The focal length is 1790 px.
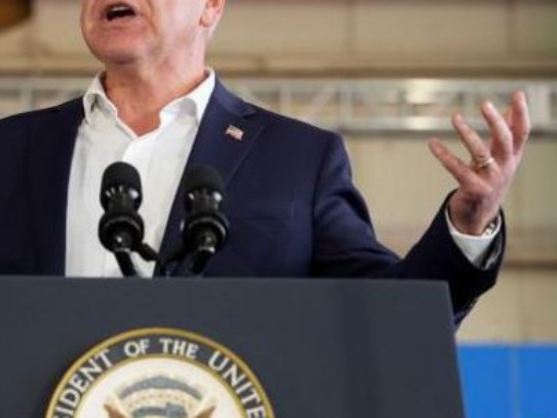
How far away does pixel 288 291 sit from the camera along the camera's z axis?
4.61 ft

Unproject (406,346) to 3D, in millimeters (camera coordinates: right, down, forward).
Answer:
(99, 108, 1405)

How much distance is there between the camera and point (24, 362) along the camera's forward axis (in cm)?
137

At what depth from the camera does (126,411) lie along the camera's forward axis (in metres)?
1.34

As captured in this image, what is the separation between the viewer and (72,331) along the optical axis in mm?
1373

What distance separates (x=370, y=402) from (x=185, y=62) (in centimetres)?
79

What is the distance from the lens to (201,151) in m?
1.95

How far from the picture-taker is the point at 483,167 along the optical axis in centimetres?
173

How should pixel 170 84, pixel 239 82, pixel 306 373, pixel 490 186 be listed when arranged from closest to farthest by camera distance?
1. pixel 306 373
2. pixel 490 186
3. pixel 170 84
4. pixel 239 82

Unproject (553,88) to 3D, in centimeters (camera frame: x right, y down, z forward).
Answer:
(158, -69, 1044)

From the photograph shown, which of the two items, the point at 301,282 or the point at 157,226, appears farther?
the point at 157,226

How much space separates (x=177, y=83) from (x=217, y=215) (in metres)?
0.58

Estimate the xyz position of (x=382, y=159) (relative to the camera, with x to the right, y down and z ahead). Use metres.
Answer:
(0.67, -0.32, 11.56)

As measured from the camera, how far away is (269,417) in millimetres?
1352

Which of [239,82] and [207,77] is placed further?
[239,82]

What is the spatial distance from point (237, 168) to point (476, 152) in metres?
0.34

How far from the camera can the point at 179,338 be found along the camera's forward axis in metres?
1.36

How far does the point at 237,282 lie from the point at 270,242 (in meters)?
0.50

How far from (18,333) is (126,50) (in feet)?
2.24

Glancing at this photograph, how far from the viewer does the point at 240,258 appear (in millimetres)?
1886

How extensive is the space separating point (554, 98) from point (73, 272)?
31.6 feet

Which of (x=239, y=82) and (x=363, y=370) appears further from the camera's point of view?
(x=239, y=82)

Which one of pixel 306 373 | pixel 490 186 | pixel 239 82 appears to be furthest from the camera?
pixel 239 82
